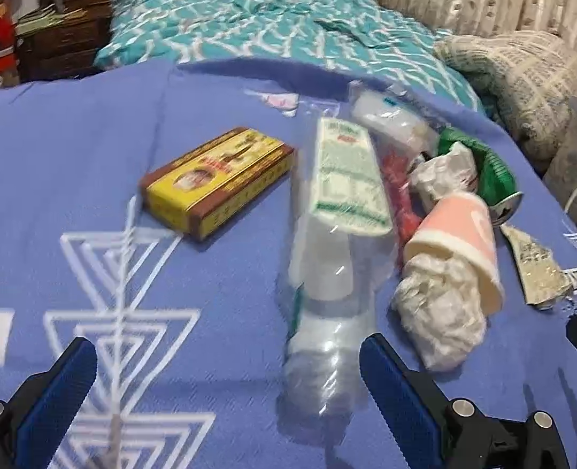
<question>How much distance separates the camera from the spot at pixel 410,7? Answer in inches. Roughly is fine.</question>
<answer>55</answer>
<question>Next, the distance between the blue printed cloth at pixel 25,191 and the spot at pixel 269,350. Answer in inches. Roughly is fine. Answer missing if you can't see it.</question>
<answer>9</answer>
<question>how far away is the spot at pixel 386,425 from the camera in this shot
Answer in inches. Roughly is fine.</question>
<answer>6</answer>
